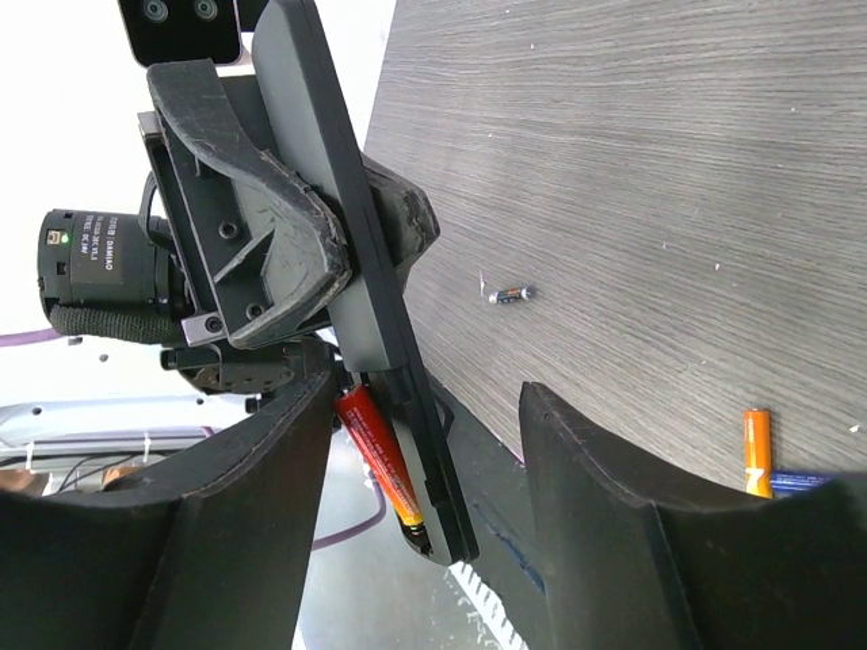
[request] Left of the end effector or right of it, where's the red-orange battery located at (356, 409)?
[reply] Left
